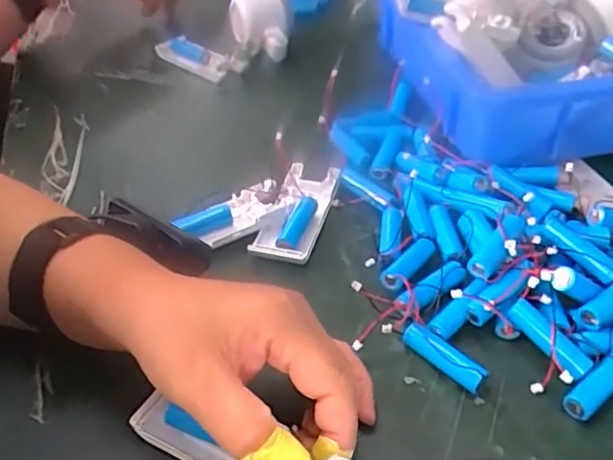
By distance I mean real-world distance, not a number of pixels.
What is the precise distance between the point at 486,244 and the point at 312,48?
0.406 metres

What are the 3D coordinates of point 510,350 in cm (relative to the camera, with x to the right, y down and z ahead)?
(11.6, 6.9, 35.7)

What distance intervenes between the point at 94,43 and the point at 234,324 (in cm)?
63.0

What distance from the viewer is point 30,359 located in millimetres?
356

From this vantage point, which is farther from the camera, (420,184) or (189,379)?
(420,184)

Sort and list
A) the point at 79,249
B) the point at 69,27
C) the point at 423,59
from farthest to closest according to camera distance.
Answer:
the point at 69,27, the point at 423,59, the point at 79,249

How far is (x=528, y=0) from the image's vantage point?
57.9 centimetres

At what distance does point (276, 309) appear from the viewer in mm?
271

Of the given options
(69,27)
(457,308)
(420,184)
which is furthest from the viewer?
(69,27)

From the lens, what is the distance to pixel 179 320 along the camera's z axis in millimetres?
275

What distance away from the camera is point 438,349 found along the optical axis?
0.344 metres

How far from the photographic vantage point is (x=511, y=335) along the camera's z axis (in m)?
0.359

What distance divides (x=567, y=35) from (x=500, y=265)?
27.2 centimetres

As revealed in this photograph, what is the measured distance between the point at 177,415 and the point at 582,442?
204mm

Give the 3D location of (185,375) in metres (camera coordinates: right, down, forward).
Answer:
(-0.051, 0.061, 0.265)

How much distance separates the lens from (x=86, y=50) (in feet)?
2.583

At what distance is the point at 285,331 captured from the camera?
26.7 centimetres

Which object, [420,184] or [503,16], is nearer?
[420,184]

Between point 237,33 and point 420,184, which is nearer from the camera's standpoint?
point 420,184

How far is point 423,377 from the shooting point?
345 mm

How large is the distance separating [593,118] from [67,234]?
370 mm

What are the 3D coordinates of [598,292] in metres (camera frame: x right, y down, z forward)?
(0.168, 0.036, 0.361)

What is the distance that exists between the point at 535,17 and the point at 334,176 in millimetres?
246
